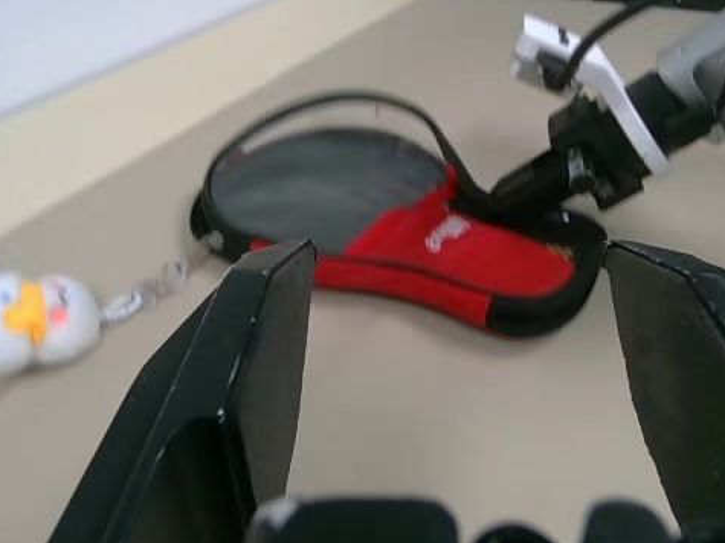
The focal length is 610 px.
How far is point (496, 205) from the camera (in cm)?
35.7
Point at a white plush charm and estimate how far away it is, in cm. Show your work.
Location: (20, 324)
Opposite edges: (28, 282), (28, 365)
Apparent span = 365 − 282 = 83 px
Actual span ≈ 4.0 cm
Depth = focal length × actual span / apparent span = 610 × 4.0 / 83 = 29.4 cm
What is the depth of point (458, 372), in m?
0.293
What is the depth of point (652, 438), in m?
0.086
